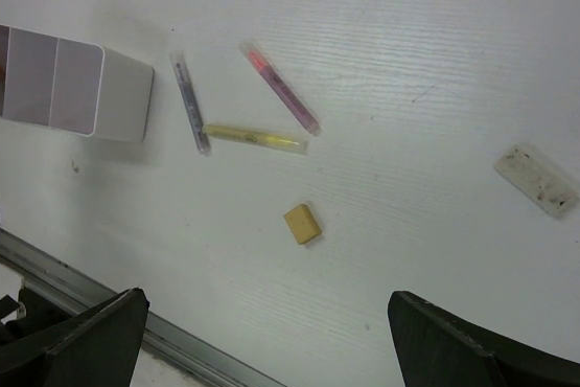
**Is the pink pen at x=253, y=54 sitting left or right of the fingertips?**
left

**Tell me the sideways distance I'd have to cover to line up with the off-white eraser at x=523, y=166. Answer in millimeters.**
181 mm to the right

**Distance the end effector must still advance to draw even with the off-white eraser at x=523, y=166? Answer in millimeters.**
148 mm

**Along the gripper's pointing direction, would the pink pen at x=253, y=54 lie beyond a 210 mm advance? Answer yes or no.**
yes

